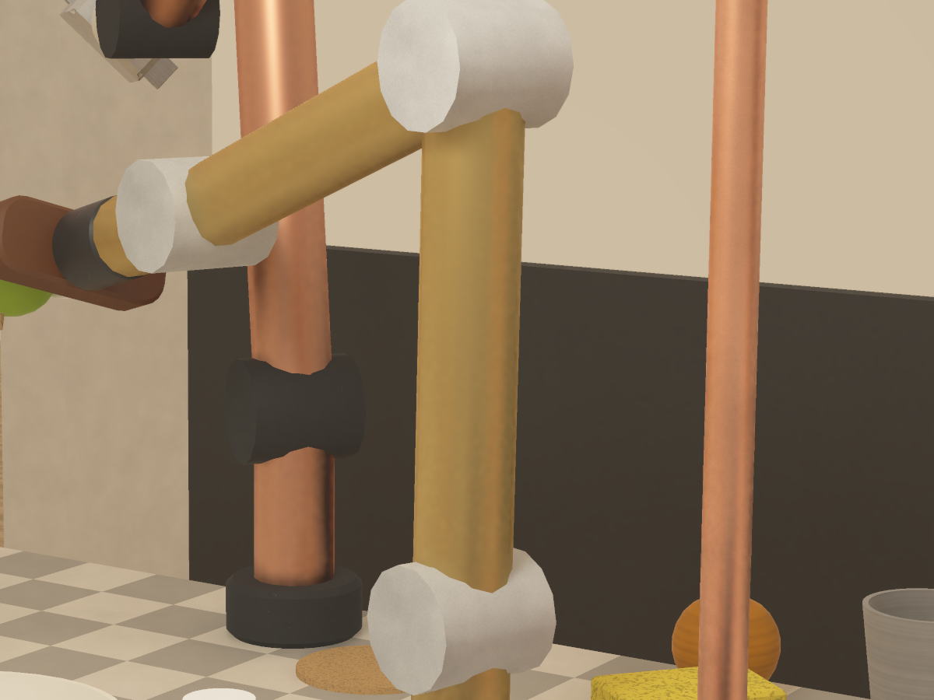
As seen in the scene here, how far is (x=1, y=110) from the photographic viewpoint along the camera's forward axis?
3902 millimetres

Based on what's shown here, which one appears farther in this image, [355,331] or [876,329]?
[355,331]

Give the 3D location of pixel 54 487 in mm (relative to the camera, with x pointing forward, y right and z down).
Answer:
(3941, -641, 214)

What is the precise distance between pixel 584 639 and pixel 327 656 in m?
0.400

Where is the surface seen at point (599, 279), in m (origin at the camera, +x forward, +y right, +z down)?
(1.796, 0.094, -0.050)

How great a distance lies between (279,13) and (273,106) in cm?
5.5

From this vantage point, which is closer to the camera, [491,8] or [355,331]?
[491,8]

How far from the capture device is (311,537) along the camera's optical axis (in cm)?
151.5

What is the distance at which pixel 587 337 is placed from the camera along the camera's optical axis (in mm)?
1807

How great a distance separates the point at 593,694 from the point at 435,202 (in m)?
0.313

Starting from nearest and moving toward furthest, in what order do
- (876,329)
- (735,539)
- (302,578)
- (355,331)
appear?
(735,539) < (302,578) < (876,329) < (355,331)

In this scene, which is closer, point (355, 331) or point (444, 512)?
point (444, 512)

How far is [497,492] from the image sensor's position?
1.196m

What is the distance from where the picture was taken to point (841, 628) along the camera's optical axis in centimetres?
173.0

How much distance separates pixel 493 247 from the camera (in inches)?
46.16

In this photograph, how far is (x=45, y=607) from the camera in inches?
62.80

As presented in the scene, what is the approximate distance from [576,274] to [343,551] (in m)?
0.304

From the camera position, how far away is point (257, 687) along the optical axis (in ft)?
4.682

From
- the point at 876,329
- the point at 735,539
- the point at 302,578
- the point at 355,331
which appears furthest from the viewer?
the point at 355,331

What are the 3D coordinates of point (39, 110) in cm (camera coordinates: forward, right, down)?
(386.2, -65.1, -36.5)

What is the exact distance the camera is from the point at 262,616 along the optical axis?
150.4 centimetres

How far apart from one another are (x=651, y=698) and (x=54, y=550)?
2755 mm

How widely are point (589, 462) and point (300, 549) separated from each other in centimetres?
36.1
